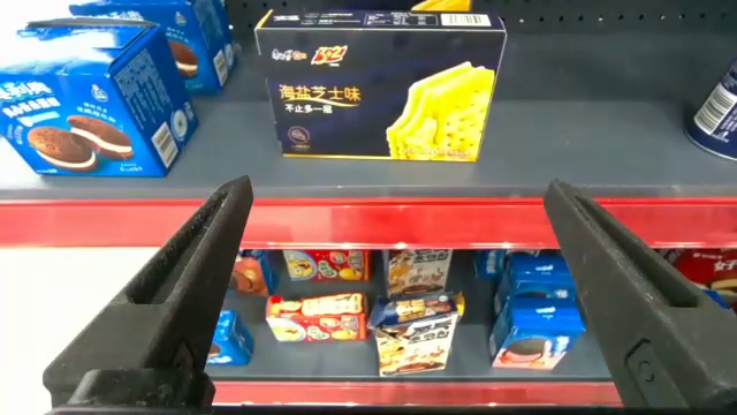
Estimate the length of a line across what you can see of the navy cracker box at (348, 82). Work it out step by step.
True span: about 16.3 cm
Endpoints: (266, 80), (494, 87)
Span in the image = sqrt((494 - 266)^2 + (87 - 80)^2) = 228 px
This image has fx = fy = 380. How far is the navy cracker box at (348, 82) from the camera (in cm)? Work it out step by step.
Distance = focal length * true span / span in the image = 380 * 16.3 / 228 = 27.2 cm
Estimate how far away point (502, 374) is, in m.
0.605
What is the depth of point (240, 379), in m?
0.609
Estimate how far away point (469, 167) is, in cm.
31.7
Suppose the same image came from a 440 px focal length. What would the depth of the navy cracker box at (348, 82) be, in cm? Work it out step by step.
Distance = focal length * true span / span in the image = 440 * 16.3 / 228 = 31.5 cm
